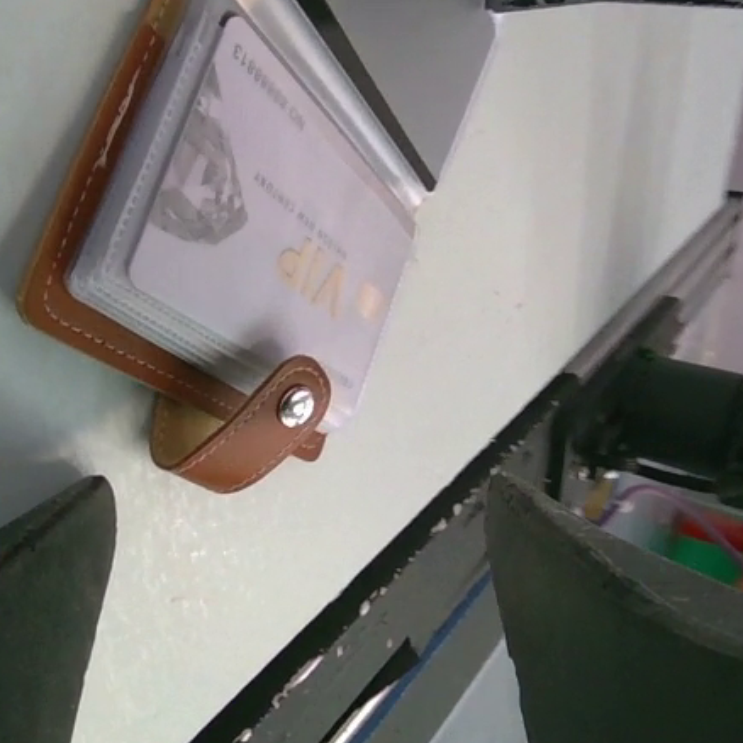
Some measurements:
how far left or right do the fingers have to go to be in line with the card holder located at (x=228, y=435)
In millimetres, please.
14 to the left
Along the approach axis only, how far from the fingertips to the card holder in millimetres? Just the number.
11
